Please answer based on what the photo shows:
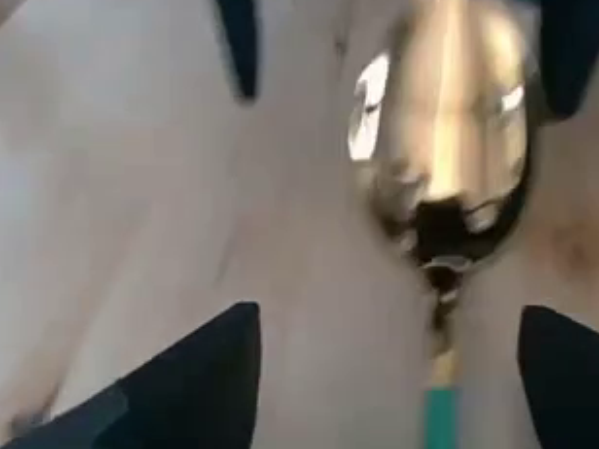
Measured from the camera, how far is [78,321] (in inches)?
5.43

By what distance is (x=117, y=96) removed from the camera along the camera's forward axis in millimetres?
188

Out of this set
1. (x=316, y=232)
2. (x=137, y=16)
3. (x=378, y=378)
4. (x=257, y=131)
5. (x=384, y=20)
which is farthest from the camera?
(x=137, y=16)

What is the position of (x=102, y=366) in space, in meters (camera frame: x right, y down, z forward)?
(-0.040, 0.029, 0.130)

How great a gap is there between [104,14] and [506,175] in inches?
6.00

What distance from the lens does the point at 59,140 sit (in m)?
0.18

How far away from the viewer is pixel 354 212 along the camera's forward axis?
14.4 centimetres

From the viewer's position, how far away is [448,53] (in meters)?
0.14

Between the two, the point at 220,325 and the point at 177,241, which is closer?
the point at 220,325

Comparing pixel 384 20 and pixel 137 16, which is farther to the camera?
pixel 137 16

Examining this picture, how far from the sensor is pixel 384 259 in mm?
135

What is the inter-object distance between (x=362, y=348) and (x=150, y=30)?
137 millimetres

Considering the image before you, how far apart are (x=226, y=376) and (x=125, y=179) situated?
0.309ft

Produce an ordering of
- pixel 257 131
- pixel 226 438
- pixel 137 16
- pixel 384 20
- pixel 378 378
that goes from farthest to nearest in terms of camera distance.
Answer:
pixel 137 16 → pixel 384 20 → pixel 257 131 → pixel 378 378 → pixel 226 438

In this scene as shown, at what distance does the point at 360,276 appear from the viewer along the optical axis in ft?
0.43

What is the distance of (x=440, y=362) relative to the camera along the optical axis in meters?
0.12

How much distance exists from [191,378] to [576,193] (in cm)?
9.9

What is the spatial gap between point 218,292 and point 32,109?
0.312 feet

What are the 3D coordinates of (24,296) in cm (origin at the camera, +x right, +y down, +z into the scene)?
(-6.1, 1.6, 14.5)

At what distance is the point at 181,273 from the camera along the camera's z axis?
0.14 m

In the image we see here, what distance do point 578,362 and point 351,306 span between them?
53 millimetres

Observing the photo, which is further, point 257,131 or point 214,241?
point 257,131

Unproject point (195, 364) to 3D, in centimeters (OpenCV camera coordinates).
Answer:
(-1.3, 1.7, 8.0)
